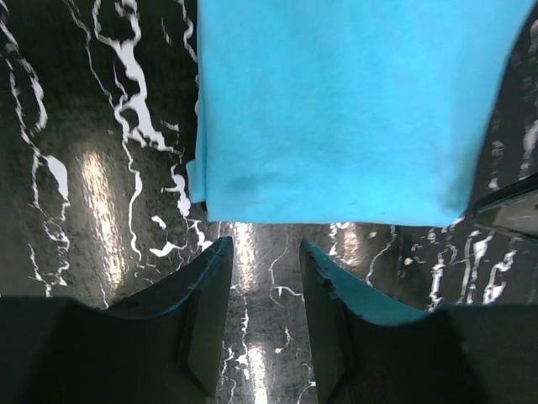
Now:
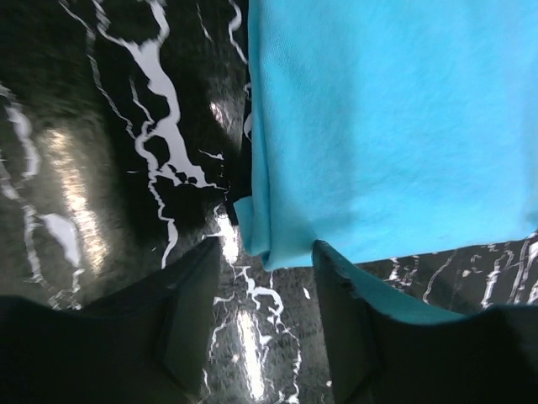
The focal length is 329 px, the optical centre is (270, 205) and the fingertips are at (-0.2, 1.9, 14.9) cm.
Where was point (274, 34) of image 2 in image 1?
[207, 37]
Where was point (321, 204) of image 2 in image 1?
[245, 165]
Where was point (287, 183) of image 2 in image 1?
[217, 146]
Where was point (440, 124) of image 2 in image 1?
[341, 109]
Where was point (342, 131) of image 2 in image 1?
[262, 109]
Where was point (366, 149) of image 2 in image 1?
[279, 123]
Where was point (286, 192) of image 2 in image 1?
[216, 151]
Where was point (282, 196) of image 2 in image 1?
[214, 154]
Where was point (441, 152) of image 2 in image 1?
[342, 131]
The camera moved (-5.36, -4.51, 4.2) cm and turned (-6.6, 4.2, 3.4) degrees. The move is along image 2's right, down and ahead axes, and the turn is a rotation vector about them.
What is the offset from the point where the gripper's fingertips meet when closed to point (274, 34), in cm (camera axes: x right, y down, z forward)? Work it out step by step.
Match in image 1: (207, 37)
Lens distortion: small
Corrected for the turn = (207, 37) rotated by (6.6, -4.2, -3.4) degrees = (164, -13)
Shift in x = 164 - 274 = -110 px
Pixels from centre = 164 - 270 = -106 px
Depth = (focal length * move right - pixels from centre * move ahead) / shift = (329 * (-5.36) - (-106) * 4.2) / (-110) = (-1763.44 - (-445.2)) / (-110) = -1318.24 / (-110) = 12.0 cm
Right of the camera = (x - centre x) * depth / focal length = (274 - 270) * 12.0 / 329 = 0.1 cm
Down from the camera = (y - centre y) * depth / focal length = (34 - 205) * 12.0 / 329 = -6.2 cm
Offset = (right, down, depth) - fingertips = (0.1, -6.2, 12.0) - (-0.2, 1.9, 14.9) = (0.3, -8.1, -2.9) cm
Is that point where the fingertips would close? no
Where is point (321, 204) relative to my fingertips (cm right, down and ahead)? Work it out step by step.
Match in image 1: (245, 165)
Lens distortion: small
Corrected for the turn = (245, 165) rotated by (6.6, -4.2, -3.4) degrees = (216, 128)
Shift in x = 216 - 321 = -105 px
Pixels from centre = 216 - 270 = -54 px
Depth = (focal length * move right - pixels from centre * move ahead) / shift = (329 * (-5.36) - (-54) * 4.2) / (-105) = (-1763.44 - (-226.8)) / (-105) = -1536.64 / (-105) = 14.6 cm
Right of the camera = (x - centre x) * depth / focal length = (321 - 270) * 14.6 / 329 = 2.3 cm
Down from the camera = (y - centre y) * depth / focal length = (204 - 205) * 14.6 / 329 = 0.0 cm
Offset = (right, down, depth) - fingertips = (2.3, 0.0, 14.6) - (-0.2, 1.9, 14.9) = (2.5, -1.9, -0.3) cm
Is that point where the fingertips would close? maybe
